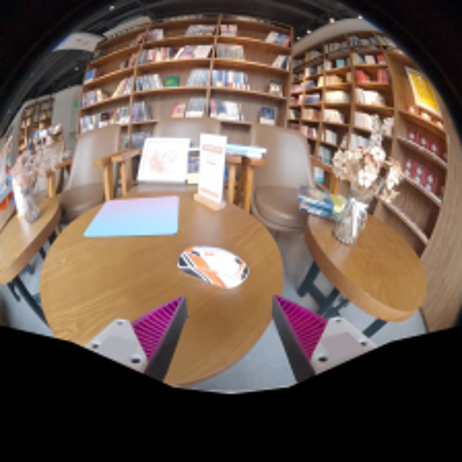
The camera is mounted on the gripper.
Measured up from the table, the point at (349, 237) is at 27 mm.
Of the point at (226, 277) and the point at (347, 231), the point at (347, 231) is higher.
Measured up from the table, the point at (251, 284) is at 0 mm.
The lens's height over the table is 247 mm.
